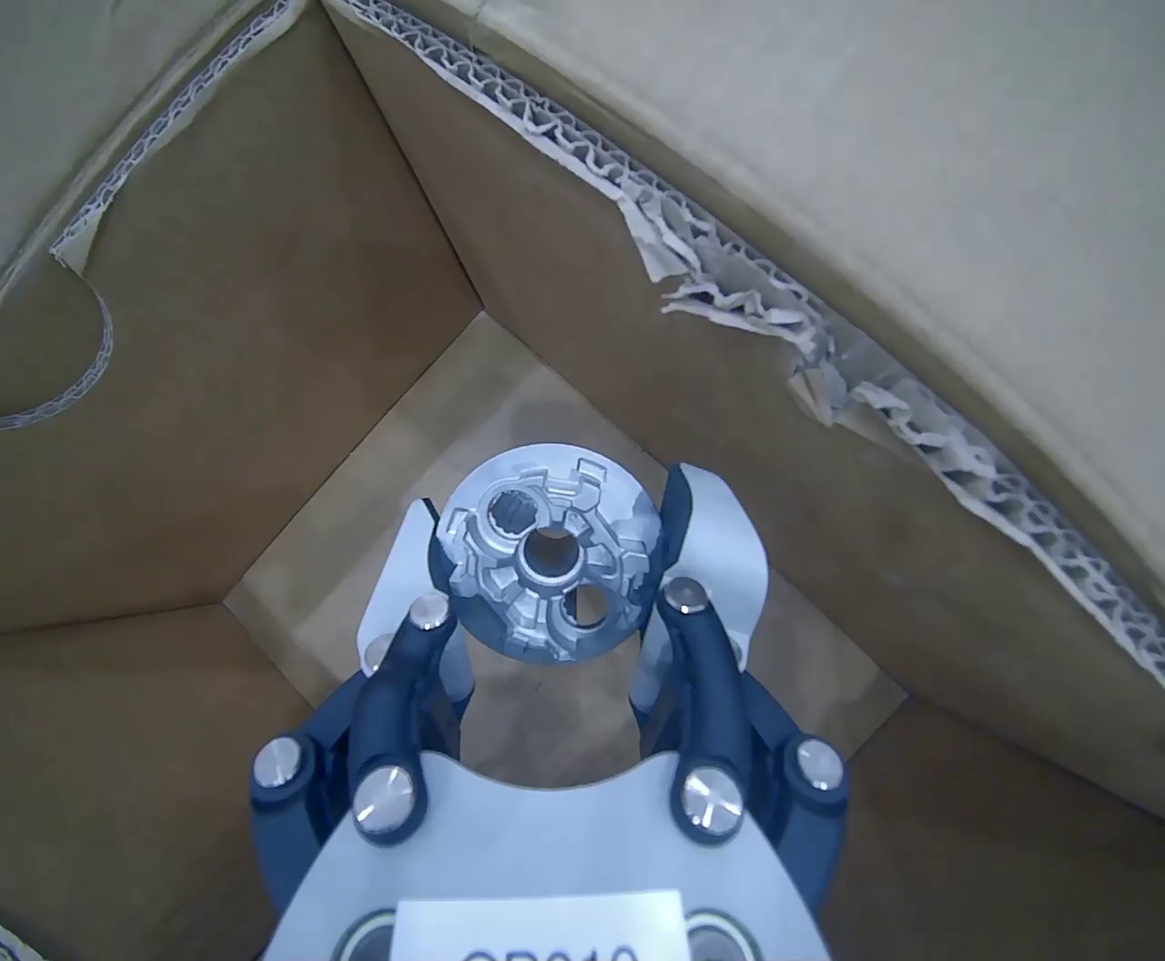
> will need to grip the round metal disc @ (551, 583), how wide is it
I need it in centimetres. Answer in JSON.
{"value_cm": 5}
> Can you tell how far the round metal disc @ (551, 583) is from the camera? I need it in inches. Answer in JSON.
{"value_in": 4}
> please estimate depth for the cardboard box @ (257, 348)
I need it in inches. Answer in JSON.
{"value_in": 6}
